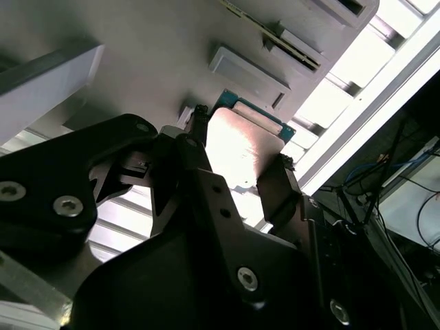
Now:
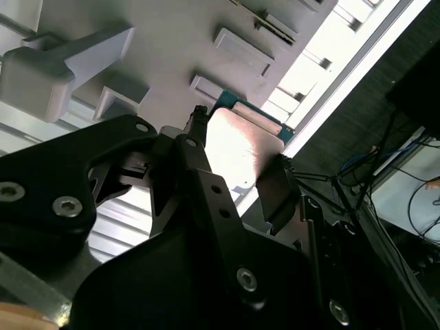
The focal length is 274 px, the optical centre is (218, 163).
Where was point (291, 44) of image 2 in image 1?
[314, 69]
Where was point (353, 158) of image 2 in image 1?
[359, 167]
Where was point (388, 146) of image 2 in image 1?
[397, 155]
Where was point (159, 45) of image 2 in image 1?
[137, 68]
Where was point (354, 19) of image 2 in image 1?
[394, 33]
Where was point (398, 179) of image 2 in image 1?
[407, 189]
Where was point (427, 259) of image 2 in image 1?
[435, 270]
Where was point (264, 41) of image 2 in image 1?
[276, 64]
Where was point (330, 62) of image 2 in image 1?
[360, 88]
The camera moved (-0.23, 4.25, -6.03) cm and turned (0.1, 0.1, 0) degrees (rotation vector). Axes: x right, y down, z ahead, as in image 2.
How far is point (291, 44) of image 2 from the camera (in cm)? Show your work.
In image 1: (314, 69)
Lens distortion: small
Without the rotation = (314, 69) rotated by (-0.1, -0.1, 0) degrees = (313, 70)
Shift in y = 70 − 44 = 26 px
Pixels from centre = 70 − 163 = -93 px
Depth = (focal length × move down − pixels from centre × move ahead) / shift = (274 × 4.25 − (-93) × (-6.03)) / 26 = (1164.5 − 560.79) / 26 = 603.71 / 26 = 23.2 cm
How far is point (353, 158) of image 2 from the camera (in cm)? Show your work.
In image 1: (359, 167)
Lens distortion: small
Without the rotation = (359, 167) rotated by (-0.1, -0.1, 0) degrees = (358, 167)
Shift in y = 167 − 158 = 9 px, too small to triangulate
Depth ≈ 131.2 cm
